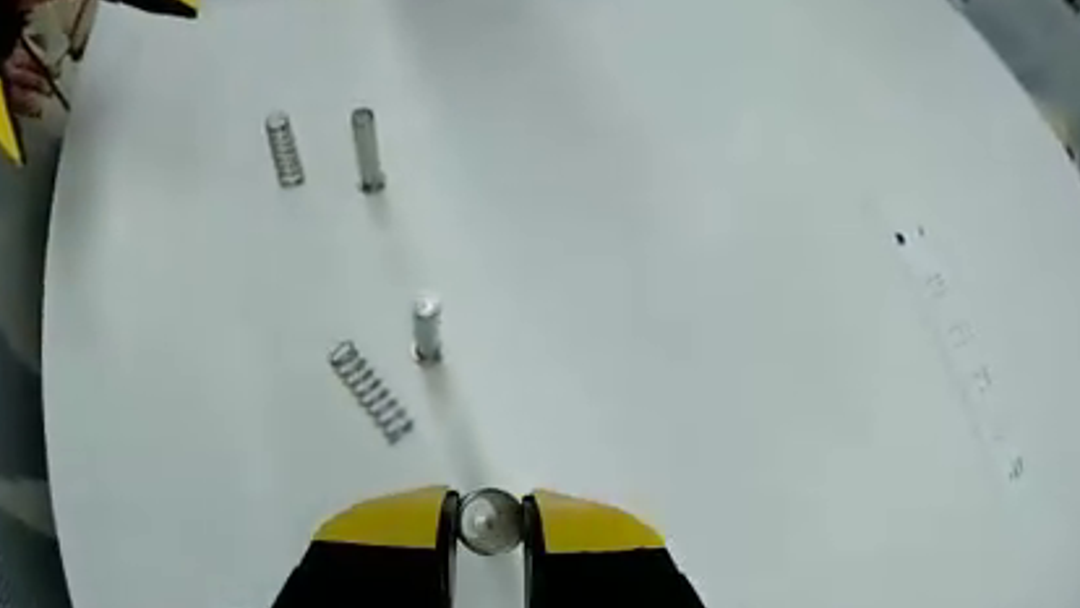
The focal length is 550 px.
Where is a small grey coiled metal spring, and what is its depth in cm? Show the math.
Location: (379, 400)
Endpoints: (337, 348), (404, 435)
Apparent size = √((404 - 337)² + (435 - 348)²) = 110 px
Real size ≈ 5.4 cm
Distance from the camera = focal length × real size / apparent size = 550 × 5.4 / 110 = 27.0 cm
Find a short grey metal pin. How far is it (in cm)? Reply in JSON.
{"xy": [366, 144], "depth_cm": 28.1}
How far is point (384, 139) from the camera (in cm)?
33.6
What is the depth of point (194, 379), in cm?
25.3
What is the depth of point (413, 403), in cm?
25.8
